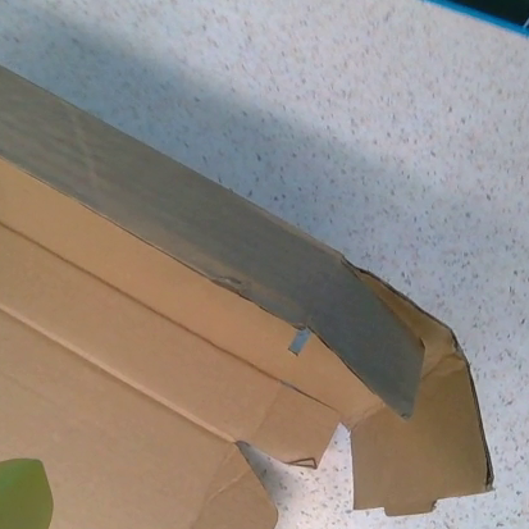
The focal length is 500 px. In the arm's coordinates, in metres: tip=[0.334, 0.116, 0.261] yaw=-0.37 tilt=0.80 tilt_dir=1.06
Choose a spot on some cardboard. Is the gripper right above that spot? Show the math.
Cardboard: pixel (91, 311)
Where the gripper would land: (234, 475)
Offset right in the picture ≈ -0.100 m
Offset up in the picture ≈ 0.105 m
Picture right, in the arm's axes = (cos(yaw), sin(yaw)) = (cos(-0.37), sin(-0.37)) = (0.932, -0.362)
Picture up, in the arm's axes = (-sin(yaw), cos(yaw)) = (0.362, 0.932)
Move = offset right × picture right + offset up × picture up = -0.100 × (0.932, -0.362) + 0.105 × (0.362, 0.932) = (-0.055, 0.134) m
New position = tip + move = (0.334, 0.116) + (-0.055, 0.134) = (0.279, 0.250) m
Length of the move = √((-0.055)² + 0.134²) = 0.145 m
Lined up (within 0.02 m)? 0.145 ≥ 0.02, so no
